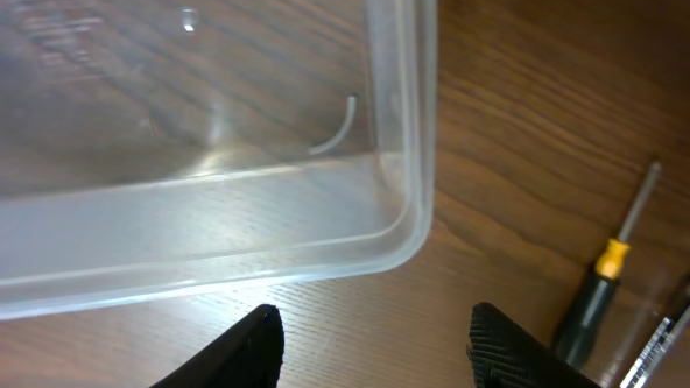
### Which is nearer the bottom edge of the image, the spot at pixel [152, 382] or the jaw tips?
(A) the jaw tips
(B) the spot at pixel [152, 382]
B

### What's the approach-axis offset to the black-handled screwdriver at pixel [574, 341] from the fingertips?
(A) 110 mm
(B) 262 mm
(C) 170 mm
A

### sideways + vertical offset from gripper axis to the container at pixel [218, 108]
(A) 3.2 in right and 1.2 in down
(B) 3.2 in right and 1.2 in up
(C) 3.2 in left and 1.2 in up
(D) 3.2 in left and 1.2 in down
C

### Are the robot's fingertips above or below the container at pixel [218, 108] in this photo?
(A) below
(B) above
A

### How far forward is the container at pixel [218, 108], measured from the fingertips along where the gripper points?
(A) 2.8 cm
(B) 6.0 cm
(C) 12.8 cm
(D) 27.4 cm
C

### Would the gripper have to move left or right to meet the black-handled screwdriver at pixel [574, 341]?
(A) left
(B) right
B

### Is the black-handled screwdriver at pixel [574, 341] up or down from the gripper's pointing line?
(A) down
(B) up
A

